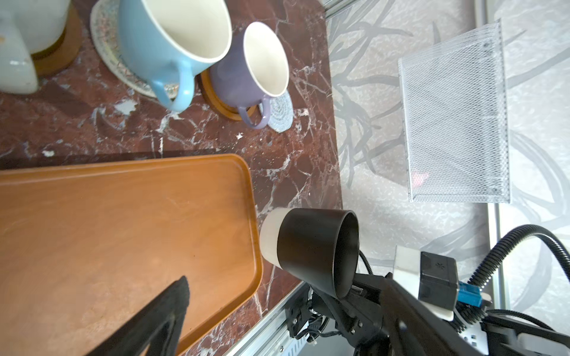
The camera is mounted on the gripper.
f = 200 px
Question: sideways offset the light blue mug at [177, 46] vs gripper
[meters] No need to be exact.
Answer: My estimate is 0.08 m left.

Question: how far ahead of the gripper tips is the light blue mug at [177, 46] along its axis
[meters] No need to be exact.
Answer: 0.13 m along the approach axis.

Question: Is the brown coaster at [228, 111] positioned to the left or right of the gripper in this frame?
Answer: Looks like left.

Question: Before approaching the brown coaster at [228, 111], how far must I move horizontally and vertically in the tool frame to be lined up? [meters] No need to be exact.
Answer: Shift 0.08 m left and 0.03 m up.

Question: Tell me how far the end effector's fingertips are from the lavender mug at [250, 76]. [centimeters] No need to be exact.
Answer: I'd put it at 23 cm.

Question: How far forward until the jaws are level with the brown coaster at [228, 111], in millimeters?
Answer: I'd say 266 mm.

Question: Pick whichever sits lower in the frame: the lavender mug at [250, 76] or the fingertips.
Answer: The fingertips are lower in the frame.

